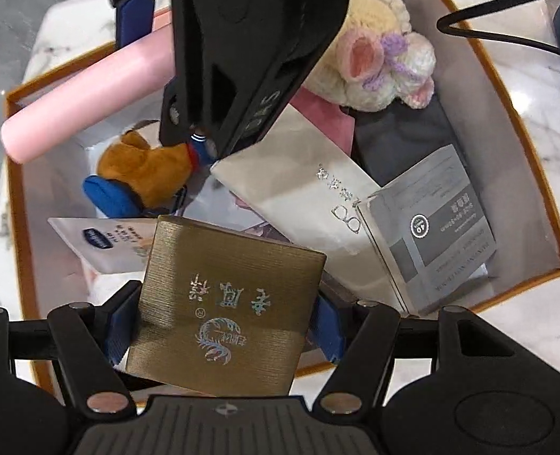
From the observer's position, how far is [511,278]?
0.197 m

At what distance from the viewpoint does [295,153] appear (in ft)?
0.665

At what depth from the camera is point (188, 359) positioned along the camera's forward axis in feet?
0.384

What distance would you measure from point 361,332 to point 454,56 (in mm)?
180

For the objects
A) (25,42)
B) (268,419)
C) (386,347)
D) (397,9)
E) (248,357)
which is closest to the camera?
(268,419)

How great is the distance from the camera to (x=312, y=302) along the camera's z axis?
0.121 metres

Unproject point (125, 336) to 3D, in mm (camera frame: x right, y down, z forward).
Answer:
(-46, 34, 111)

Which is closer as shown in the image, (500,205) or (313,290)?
(313,290)

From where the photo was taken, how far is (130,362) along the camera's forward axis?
0.383 ft

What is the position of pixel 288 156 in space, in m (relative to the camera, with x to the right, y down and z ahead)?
(0.005, -0.036, 0.202)

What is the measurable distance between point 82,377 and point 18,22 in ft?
3.736

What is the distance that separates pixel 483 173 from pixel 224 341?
0.178 meters

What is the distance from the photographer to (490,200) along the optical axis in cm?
21.0

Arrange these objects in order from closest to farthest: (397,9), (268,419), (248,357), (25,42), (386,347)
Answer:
(268,419)
(386,347)
(248,357)
(397,9)
(25,42)

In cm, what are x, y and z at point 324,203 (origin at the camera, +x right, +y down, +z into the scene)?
(2.3, -1.2, 20.3)

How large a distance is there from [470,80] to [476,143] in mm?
37

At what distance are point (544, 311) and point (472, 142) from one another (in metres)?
0.121

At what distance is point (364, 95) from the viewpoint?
0.659ft

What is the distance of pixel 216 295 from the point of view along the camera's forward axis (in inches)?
4.65

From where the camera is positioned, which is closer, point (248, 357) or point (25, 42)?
point (248, 357)

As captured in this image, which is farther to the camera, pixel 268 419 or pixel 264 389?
pixel 264 389

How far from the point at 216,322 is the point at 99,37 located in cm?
28.9

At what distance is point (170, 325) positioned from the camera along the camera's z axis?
0.384 feet
